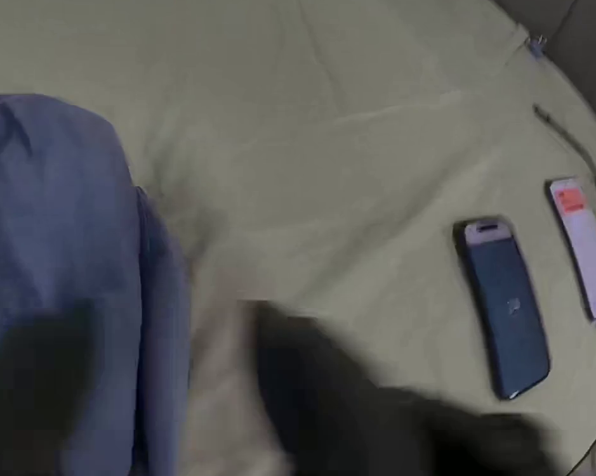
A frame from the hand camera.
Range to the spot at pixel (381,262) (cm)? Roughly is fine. 26
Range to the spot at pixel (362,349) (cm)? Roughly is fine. 23
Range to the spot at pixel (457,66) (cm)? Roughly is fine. 41
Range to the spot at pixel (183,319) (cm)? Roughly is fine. 17
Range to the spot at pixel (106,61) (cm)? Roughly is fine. 26
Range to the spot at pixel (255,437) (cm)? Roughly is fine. 19
